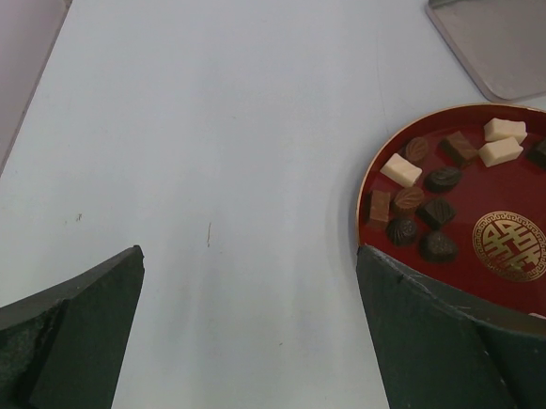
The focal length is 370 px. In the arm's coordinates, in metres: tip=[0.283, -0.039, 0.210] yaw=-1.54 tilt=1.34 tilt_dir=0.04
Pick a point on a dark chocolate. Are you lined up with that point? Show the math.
Dark chocolate: at (441, 180)
Where the gripper would land, going straight down: (262, 330)
Gap right in the picture ≈ 0.181 m
Gap up in the picture ≈ 0.137 m
Picture right, in the arm's axes = (cos(yaw), sin(yaw)) = (cos(-1.54), sin(-1.54)) = (0.031, -1.000)
Picture up, in the arm's axes = (-sin(yaw), cos(yaw)) = (1.000, 0.031)
Move = gap right × picture right + gap up × picture up = 0.181 × (0.031, -1.000) + 0.137 × (1.000, 0.031) = (0.143, -0.177) m
New position = tip + move = (0.283, -0.039) + (0.143, -0.177) = (0.426, -0.216) m
Length of the move = √(0.143² + (-0.177)²) = 0.228 m
Lined up (within 0.02 m)? 0.228 ≥ 0.02, so no
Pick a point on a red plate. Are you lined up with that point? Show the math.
Red plate: at (501, 202)
Where the gripper would land, going straight down: (262, 330)
Gap right in the picture ≈ 0.242 m
Gap up in the picture ≈ 0.118 m
Picture right, in the arm's axes = (cos(yaw), sin(yaw)) = (cos(-1.54), sin(-1.54)) = (0.031, -1.000)
Picture up, in the arm's axes = (-sin(yaw), cos(yaw)) = (1.000, 0.031)
Move = gap right × picture right + gap up × picture up = 0.242 × (0.031, -1.000) + 0.118 × (1.000, 0.031) = (0.126, -0.238) m
New position = tip + move = (0.283, -0.039) + (0.126, -0.238) = (0.409, -0.277) m
Length of the move = √(0.126² + (-0.238)²) = 0.269 m
Lined up (within 0.02 m)? 0.269 ≥ 0.02, so no
